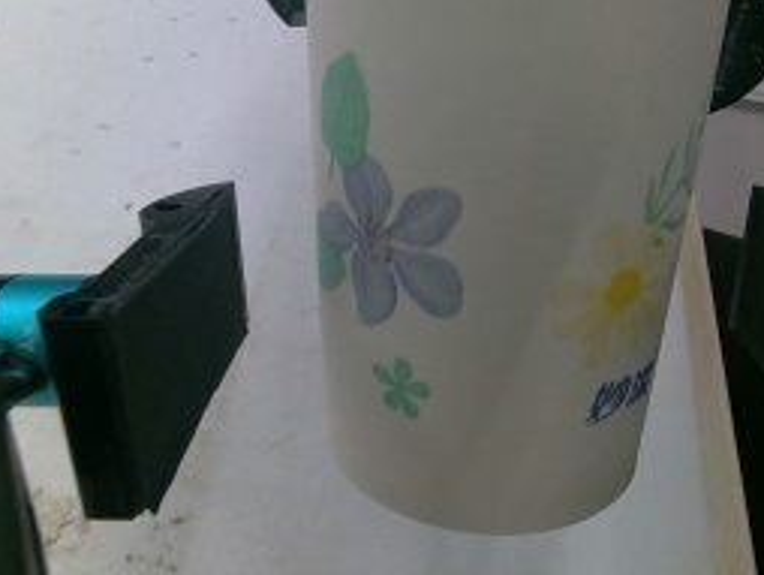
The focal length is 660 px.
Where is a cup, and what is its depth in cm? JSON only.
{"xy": [500, 215], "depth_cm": 7.3}
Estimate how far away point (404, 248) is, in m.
0.089
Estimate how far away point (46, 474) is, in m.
0.181
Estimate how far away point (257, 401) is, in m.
0.195
